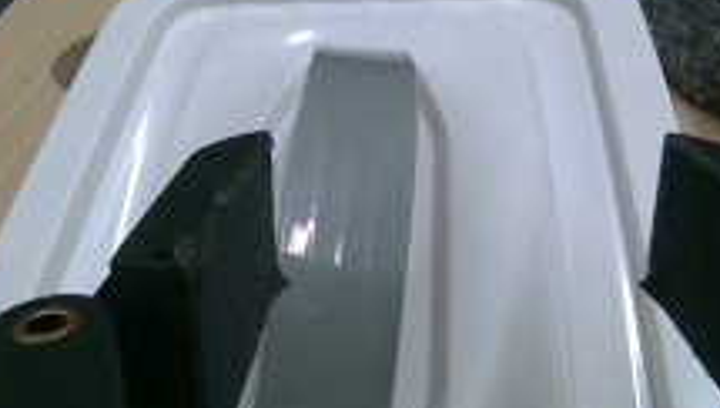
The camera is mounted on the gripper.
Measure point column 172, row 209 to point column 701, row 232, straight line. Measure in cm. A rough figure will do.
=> 6 cm.
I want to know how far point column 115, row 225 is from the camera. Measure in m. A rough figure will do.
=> 0.19 m.
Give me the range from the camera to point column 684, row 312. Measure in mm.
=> 93 mm.
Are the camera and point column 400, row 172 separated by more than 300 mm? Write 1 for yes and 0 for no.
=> 0
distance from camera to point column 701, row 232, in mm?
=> 88 mm.
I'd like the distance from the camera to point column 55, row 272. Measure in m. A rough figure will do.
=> 0.18 m.
